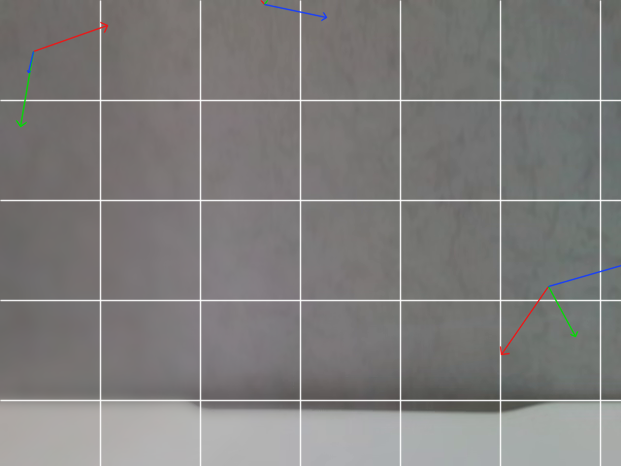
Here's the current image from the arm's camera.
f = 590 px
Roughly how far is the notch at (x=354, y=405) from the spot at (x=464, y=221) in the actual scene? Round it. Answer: I get 23 centimetres.
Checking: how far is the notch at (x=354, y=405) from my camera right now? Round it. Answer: 63 centimetres.
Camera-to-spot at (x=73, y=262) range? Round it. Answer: Somewhere near 73 centimetres.
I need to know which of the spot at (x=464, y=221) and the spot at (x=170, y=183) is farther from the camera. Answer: Looks like the spot at (x=170, y=183).
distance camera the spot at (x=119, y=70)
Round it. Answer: I'd estimate 66 centimetres.
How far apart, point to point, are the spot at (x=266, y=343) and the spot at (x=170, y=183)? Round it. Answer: Around 21 centimetres.
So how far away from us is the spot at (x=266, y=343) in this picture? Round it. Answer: About 65 centimetres from the camera.
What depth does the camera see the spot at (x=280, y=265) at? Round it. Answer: Depth: 63 centimetres.
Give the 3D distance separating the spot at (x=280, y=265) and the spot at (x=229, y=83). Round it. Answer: Roughly 20 centimetres.
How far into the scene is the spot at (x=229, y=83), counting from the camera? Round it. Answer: 61 centimetres or so.
